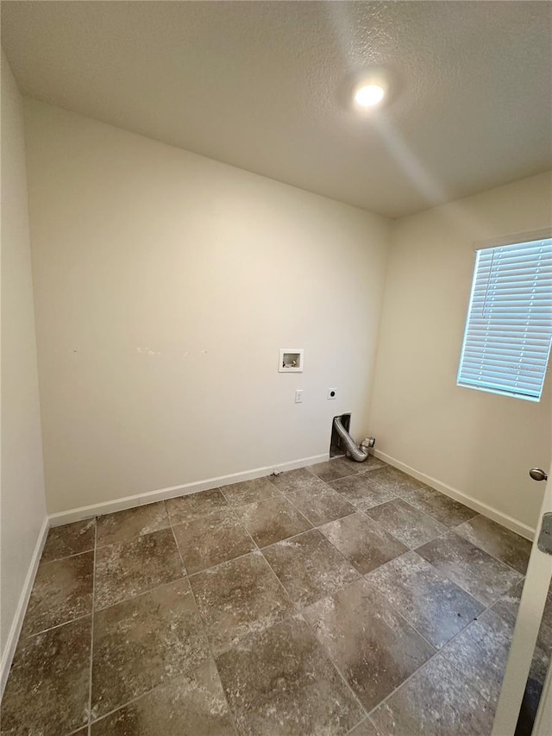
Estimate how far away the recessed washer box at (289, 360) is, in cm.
252.3
